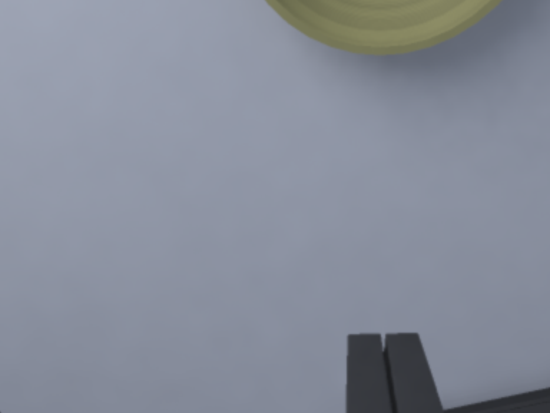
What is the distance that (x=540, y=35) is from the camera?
0.238 m

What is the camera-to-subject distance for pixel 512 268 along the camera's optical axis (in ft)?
0.982

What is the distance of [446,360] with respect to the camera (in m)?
0.334

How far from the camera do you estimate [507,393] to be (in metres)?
0.345

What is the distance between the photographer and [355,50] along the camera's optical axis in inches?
8.95

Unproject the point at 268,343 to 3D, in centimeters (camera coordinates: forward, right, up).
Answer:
(33.5, -0.3, -6.8)

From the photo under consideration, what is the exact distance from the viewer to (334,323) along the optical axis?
0.325 meters

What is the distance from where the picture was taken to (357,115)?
261mm

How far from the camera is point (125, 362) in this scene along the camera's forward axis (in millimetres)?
348

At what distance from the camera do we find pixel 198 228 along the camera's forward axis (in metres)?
0.297
